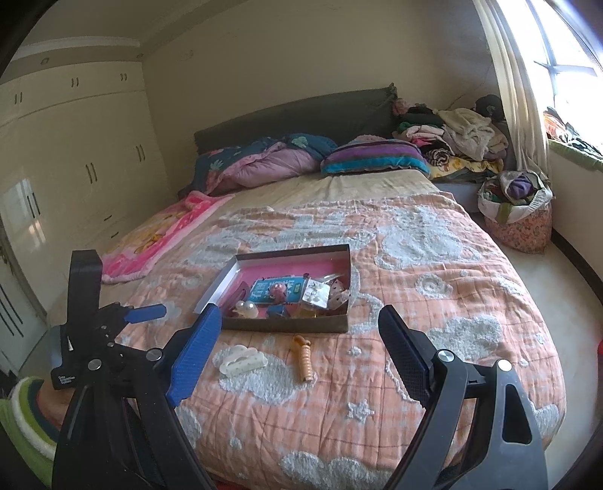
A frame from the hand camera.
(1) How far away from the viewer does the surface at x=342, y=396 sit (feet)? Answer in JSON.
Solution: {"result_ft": 0.9}
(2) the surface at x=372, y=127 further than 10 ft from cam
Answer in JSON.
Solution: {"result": false}
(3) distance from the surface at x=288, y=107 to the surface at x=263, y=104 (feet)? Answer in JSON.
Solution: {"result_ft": 1.1}
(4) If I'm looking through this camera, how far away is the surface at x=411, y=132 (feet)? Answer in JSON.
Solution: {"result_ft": 4.6}
